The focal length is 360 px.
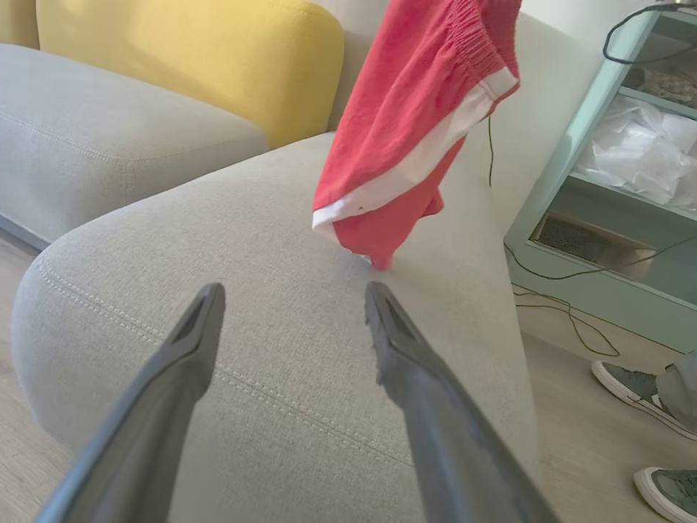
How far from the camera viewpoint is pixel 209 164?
0.74 metres

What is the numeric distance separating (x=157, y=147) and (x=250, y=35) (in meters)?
0.53

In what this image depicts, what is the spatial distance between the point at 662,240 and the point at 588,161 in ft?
1.15

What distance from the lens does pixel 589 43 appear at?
3.825 ft

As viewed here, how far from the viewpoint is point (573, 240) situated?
1317mm

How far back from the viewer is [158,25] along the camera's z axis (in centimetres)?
99.7

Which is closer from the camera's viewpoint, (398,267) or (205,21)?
(398,267)

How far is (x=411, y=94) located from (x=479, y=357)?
0.24 meters

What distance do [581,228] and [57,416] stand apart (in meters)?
1.48

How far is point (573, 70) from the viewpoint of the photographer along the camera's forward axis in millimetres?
1207

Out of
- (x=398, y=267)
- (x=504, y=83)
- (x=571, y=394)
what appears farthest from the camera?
(x=571, y=394)

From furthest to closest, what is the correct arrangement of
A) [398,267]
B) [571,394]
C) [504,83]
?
[571,394] > [398,267] > [504,83]

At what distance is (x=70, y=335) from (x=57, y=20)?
4.794ft

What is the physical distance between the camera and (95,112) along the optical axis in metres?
0.64

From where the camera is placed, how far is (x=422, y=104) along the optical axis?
23.4 cm

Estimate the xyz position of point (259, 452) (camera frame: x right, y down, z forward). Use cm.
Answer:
(-6.8, 14.5, 26.7)

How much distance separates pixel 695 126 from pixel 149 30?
168.1cm

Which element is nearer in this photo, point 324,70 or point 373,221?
point 373,221

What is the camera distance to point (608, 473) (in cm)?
76.6

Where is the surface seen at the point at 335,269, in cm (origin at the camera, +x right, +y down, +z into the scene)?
(-1.5, 0.9, 38.4)

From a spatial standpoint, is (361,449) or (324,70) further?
(324,70)

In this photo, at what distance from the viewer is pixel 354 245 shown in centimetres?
33.8

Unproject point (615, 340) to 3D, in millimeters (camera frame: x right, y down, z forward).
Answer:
(868, 258, 1256)
